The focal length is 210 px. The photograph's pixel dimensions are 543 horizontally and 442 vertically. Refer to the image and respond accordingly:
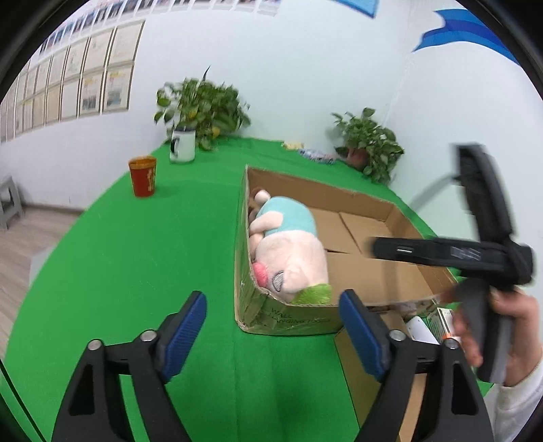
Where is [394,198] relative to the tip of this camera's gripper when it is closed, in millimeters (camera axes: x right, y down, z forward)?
(695, -249, 949)

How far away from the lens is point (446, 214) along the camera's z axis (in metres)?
0.746

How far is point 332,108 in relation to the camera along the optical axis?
117.7 cm

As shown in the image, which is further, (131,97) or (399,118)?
(399,118)

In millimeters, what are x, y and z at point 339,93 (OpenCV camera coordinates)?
(417, -929, 1103)

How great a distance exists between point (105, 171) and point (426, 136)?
2006 mm

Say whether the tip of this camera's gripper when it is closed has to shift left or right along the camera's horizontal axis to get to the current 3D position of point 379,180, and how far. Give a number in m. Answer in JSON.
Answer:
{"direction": "right", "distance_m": 0.665}

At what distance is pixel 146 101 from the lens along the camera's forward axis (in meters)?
0.860

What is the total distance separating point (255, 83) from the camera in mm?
996

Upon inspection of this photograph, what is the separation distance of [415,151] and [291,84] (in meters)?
0.837

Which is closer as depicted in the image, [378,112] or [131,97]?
[131,97]

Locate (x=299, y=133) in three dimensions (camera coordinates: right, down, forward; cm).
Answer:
(15.9, -67.4, 127.2)

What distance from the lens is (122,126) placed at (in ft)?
2.954

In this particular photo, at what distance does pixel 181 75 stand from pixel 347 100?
1052 millimetres

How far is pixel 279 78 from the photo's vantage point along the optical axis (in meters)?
1.000

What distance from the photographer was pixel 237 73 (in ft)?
3.051

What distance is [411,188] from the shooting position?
38.97 inches

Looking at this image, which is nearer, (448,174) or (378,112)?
(448,174)

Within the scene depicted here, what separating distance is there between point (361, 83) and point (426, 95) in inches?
17.67

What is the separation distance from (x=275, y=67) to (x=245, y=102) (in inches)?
11.36

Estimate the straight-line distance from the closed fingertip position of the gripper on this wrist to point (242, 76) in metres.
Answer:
1.269

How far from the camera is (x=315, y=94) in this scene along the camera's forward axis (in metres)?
1.101

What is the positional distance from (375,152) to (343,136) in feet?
0.927

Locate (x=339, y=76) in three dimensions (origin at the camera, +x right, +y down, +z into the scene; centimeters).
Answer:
(41.1, -101.7, 102.1)
